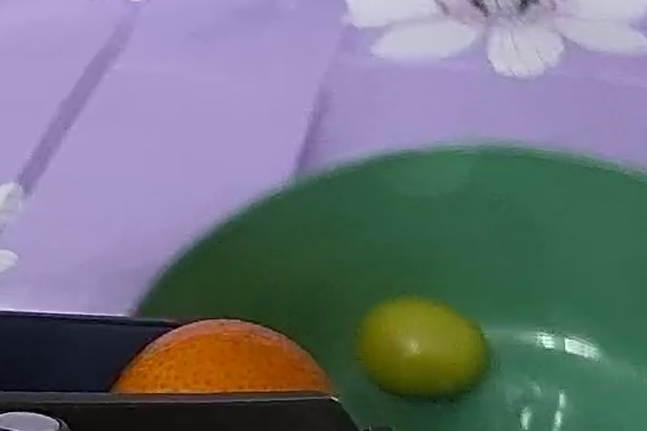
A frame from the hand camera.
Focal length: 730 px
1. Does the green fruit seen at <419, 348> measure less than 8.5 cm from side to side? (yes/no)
yes
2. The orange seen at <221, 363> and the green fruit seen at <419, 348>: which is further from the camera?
the green fruit
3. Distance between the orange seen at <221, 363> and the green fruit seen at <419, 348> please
approx. 14.0 cm
